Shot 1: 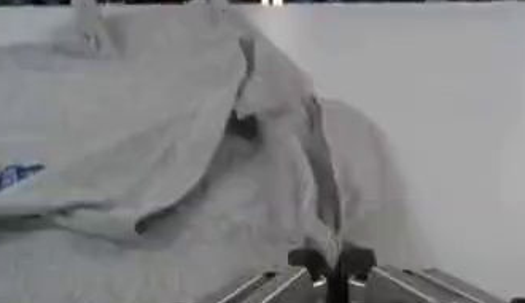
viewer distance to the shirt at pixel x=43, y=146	35.7 cm
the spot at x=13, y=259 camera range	26.9 cm
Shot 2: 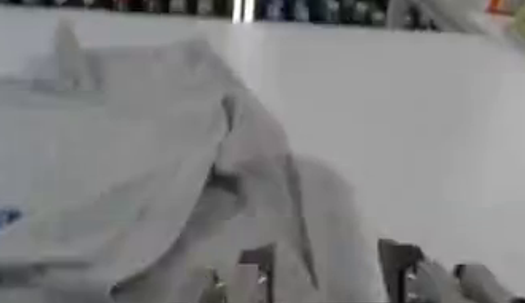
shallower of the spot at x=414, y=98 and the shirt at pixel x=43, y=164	the shirt at pixel x=43, y=164
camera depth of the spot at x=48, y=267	30.8 cm
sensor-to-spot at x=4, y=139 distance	41.2 cm
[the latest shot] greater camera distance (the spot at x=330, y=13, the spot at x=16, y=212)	the spot at x=330, y=13
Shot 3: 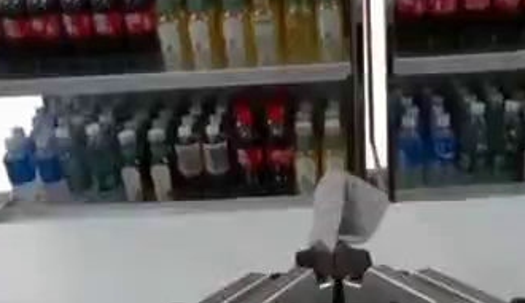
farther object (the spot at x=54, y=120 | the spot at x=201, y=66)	the spot at x=54, y=120
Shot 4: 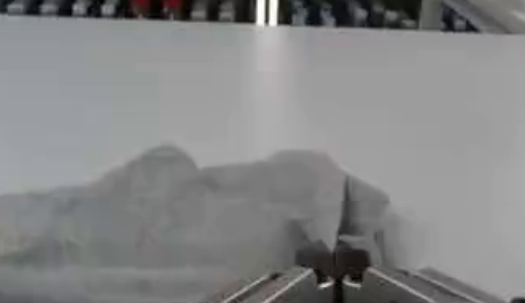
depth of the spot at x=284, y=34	57.8 cm
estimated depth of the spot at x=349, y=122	40.6 cm
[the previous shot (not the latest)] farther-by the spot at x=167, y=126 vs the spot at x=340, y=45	18.2 cm
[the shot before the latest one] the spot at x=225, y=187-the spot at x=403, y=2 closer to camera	the spot at x=403, y=2
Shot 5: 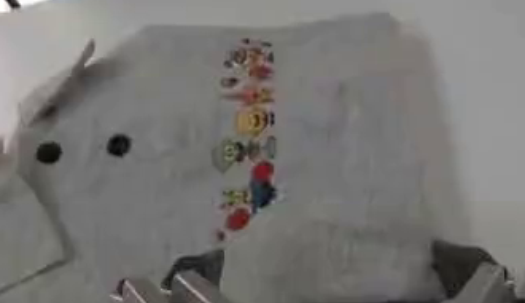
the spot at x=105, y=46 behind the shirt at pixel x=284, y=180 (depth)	20.5 cm
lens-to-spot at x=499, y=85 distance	29.1 cm
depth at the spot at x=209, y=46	34.8 cm
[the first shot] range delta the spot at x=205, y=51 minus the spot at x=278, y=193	17.8 cm
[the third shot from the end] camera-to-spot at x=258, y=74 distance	120.0 cm
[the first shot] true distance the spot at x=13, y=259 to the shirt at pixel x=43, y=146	10.6 cm
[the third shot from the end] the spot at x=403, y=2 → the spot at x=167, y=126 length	64.9 cm
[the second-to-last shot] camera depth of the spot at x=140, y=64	48.7 cm
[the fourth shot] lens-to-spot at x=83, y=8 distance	134.5 cm
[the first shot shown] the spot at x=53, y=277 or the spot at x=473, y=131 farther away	the spot at x=473, y=131
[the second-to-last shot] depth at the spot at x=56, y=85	44.2 cm
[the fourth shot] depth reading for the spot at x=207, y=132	38.2 cm
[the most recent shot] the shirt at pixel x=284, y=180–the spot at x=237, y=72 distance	8.8 cm
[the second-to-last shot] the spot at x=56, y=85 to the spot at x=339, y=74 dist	24.2 cm
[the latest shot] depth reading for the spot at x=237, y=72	32.8 cm
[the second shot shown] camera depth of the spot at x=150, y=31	62.7 cm
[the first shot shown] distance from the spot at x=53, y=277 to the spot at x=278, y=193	11.9 cm
